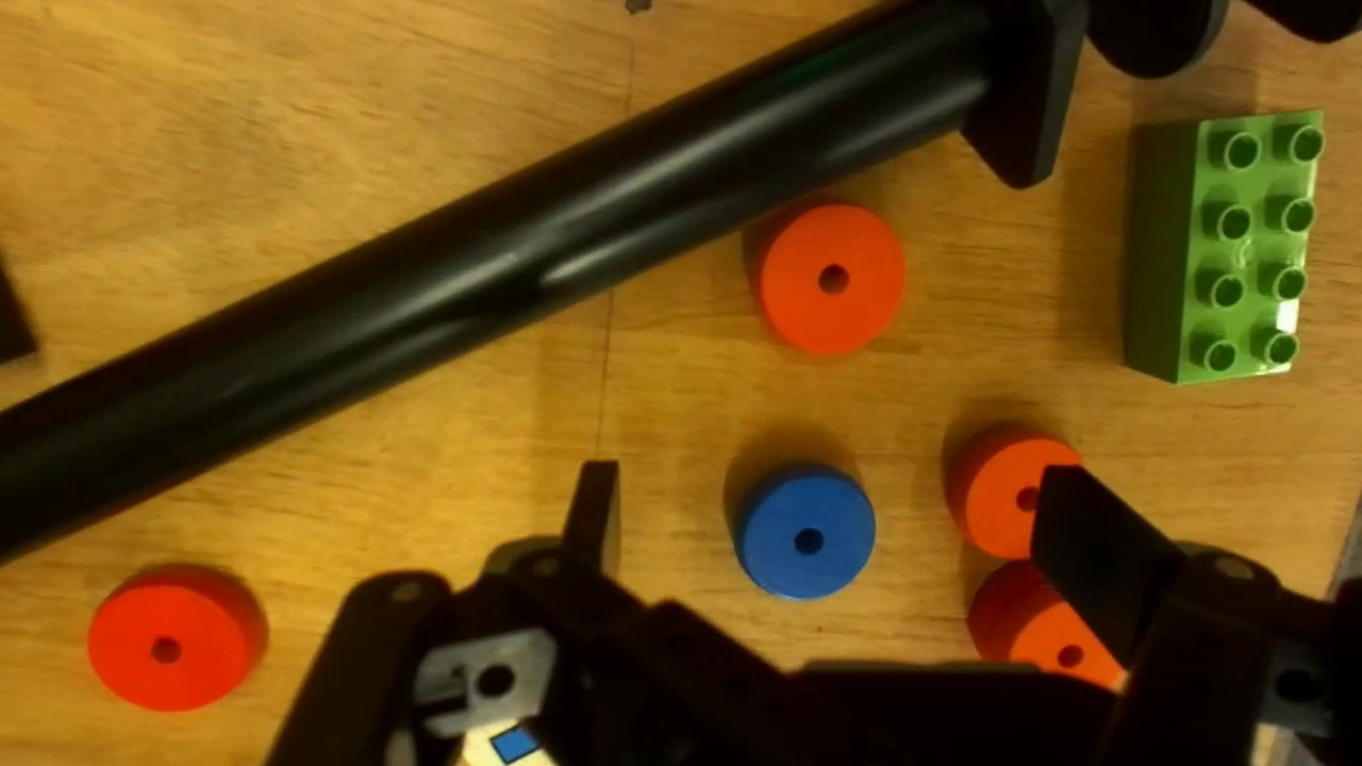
How long is the green brick at pixel x=1240, y=245 at its longest point? Measure in cm. -> 6.0 cm
